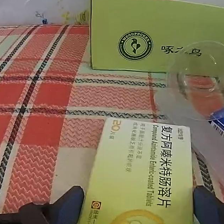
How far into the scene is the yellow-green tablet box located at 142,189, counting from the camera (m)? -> It's 0.144 m away.
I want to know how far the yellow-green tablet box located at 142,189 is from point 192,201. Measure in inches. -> Somewhere around 1.2 in.
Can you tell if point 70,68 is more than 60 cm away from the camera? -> No
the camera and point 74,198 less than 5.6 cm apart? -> No
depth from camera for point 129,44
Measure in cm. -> 26.7 cm from the camera.
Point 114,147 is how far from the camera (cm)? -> Maybe 17.0 cm.
